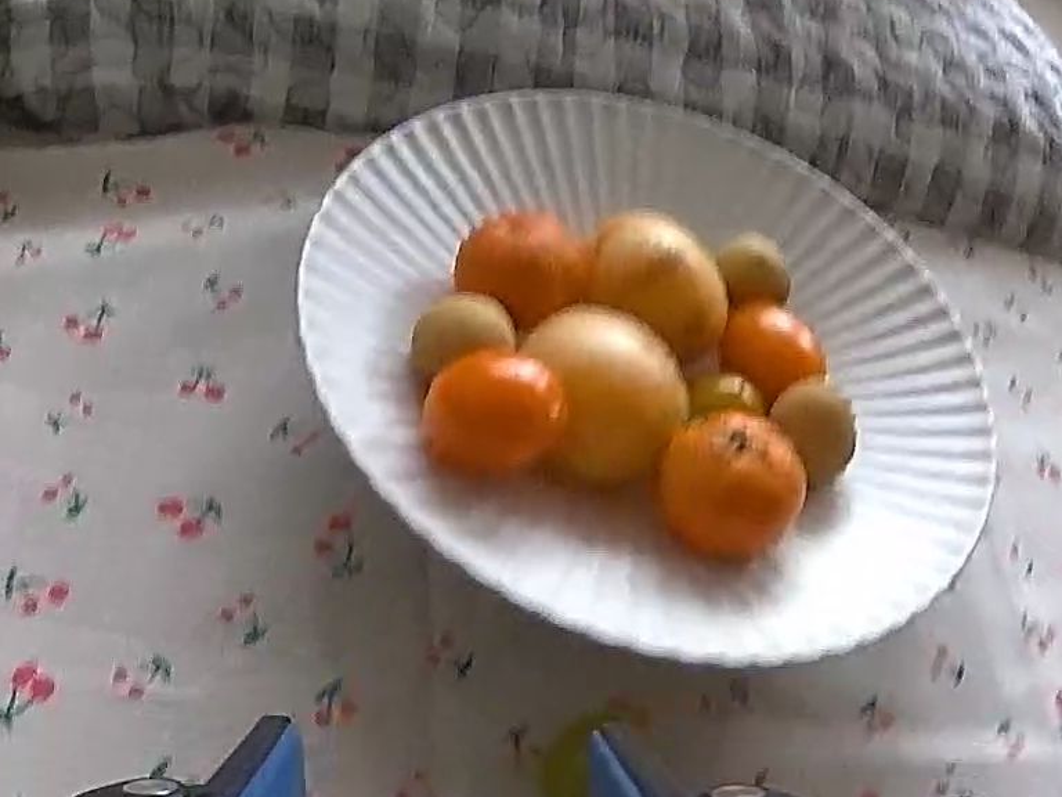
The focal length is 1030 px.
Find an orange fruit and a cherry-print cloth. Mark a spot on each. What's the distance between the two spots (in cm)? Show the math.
Orange fruit: pixel (733, 476), depth ≈ 24.7 cm
Cherry-print cloth: pixel (72, 532), depth ≈ 26.2 cm
Difference in the image plane ≈ 17.0 cm
Depth difference = 26.2 - 24.7 = 1.5 cm
Straight-line distance = √(difference in the image plane² + depth difference²) = √(17.0² + 1.5²) = 17.1 cm
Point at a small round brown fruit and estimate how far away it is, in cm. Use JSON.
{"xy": [809, 414], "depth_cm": 27.3}
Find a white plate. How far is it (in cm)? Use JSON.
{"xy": [887, 538], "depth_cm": 26.4}
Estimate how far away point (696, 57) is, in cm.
36.2
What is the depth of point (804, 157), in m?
0.381
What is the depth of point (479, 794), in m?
0.241
